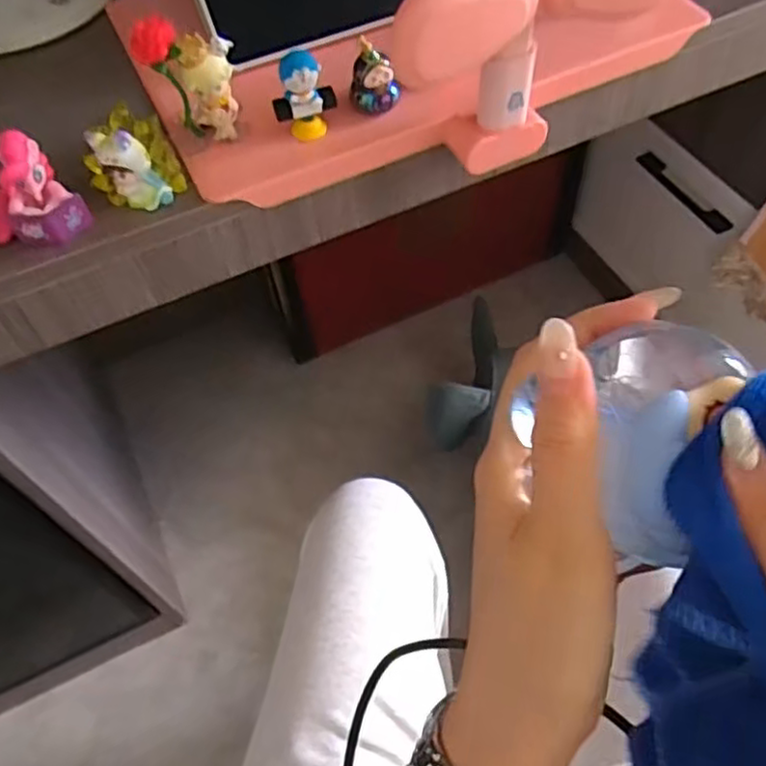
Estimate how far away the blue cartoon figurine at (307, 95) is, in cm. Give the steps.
Edge pixels: (304, 49), (304, 141)
Physical size: about 6.8 cm
Size in the image = 141 - 49 = 92 px
Focal length: about 700 px
Depth = focal length * physical size / size in the image = 700 * 6.8 / 92 = 51.7 cm
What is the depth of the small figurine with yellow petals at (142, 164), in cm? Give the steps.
Edge pixels: (117, 105), (167, 205)
Physical size: about 8.0 cm
Size in the image = sqrt((167 - 117)^2 + (205 - 105)^2) = 112 px
Depth = focal length * physical size / size in the image = 700 * 8.0 / 112 = 50.0 cm
